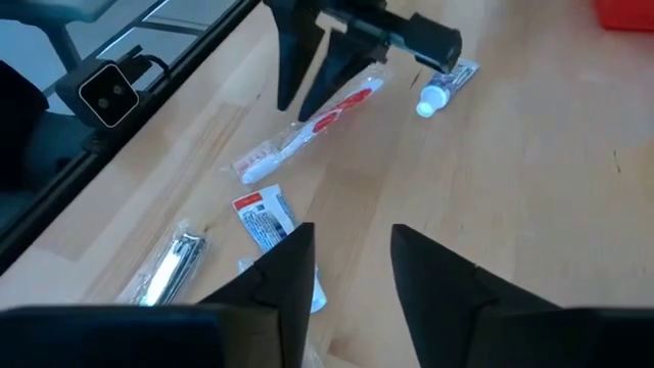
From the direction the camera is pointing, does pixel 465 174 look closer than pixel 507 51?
Yes

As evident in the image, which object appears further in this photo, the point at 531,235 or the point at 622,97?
the point at 622,97

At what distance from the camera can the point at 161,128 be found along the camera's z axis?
1.005ft

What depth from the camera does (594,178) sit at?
0.793 feet

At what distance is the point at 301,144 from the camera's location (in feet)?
0.910

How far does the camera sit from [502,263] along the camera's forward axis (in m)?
0.209

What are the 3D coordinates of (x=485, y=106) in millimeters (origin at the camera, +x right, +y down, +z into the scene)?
(143, -68, 294)

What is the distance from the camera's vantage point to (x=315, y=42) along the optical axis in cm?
24.7

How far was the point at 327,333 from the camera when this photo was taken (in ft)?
0.629

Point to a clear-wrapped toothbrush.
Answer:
(318, 125)

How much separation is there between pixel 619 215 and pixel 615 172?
3.9 centimetres

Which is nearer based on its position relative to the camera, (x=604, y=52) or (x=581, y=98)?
(x=581, y=98)

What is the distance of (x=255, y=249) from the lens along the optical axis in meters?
0.226

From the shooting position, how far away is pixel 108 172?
27.8cm

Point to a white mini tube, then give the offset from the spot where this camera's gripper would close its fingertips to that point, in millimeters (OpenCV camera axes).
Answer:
(264, 221), offset (-53, 8, 120)

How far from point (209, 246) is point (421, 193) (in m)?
0.156

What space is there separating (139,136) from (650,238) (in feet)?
1.307

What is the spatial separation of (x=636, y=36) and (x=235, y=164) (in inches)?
16.57

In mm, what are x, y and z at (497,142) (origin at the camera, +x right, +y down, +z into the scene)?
(140, -33, 268)
